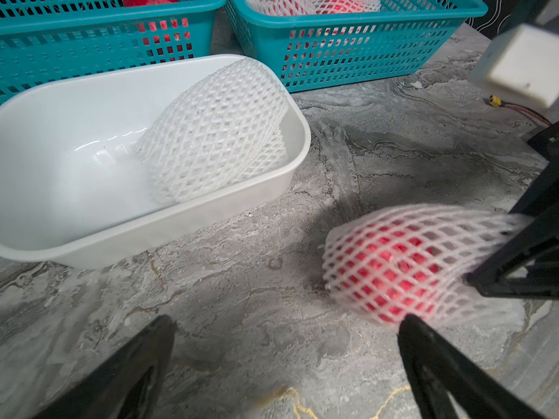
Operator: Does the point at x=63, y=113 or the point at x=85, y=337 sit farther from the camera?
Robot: point at x=63, y=113
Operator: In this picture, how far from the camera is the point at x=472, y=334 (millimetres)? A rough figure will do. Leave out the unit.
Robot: 208
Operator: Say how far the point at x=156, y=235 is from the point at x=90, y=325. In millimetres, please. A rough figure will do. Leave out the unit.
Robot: 81
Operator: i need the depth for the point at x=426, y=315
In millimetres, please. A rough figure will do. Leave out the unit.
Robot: 149
